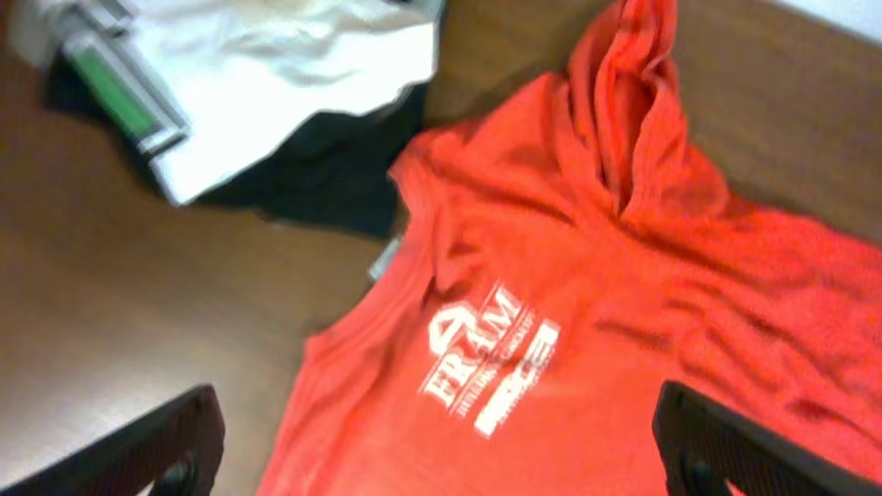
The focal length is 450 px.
Query: How far does the arm still need to advance before the fingertips are even with the orange cloth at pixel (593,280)? Use centimetres.
Result: 22.5 centimeters
Query: Tell me whether the jaws would still fall short of the dark garment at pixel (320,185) once pushed 60 centimeters along their axis.
Result: no
Query: How far should you strafe to line up with the orange cloth? Use centimetres.
Result: right 11.4 centimeters
Query: State whether the dark garment appears left or right of the gripper.
Result: left
